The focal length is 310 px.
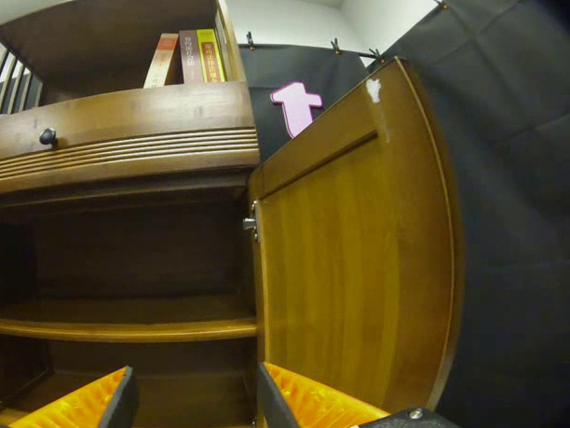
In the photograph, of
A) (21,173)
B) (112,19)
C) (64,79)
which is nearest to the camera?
(21,173)

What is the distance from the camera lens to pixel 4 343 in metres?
0.37

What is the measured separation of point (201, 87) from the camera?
1.287 feet

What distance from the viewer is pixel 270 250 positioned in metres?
0.36

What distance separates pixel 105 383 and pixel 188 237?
61.9 centimetres

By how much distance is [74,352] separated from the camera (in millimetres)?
588

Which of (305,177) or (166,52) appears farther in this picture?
(166,52)

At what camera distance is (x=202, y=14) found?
0.59 metres

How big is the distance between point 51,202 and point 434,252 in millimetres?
445

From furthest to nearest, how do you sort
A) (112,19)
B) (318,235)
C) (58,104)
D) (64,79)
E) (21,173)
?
1. (64,79)
2. (112,19)
3. (58,104)
4. (21,173)
5. (318,235)

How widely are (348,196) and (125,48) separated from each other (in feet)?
2.80

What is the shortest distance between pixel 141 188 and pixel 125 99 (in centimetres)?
15.8

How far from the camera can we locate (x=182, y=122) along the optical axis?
37.0 cm

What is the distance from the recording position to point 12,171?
0.28m

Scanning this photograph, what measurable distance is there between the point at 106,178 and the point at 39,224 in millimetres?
507

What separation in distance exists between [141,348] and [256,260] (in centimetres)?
51.9

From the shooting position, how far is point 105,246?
0.64m

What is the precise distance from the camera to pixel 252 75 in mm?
1011

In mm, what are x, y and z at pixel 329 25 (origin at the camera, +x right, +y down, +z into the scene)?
(444, -1443, 1680)

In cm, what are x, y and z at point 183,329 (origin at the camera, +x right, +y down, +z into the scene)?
(-13.3, 18.5, 37.2)

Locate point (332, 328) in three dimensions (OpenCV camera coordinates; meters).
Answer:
(0.043, 0.097, 0.215)

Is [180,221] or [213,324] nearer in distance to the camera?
[213,324]
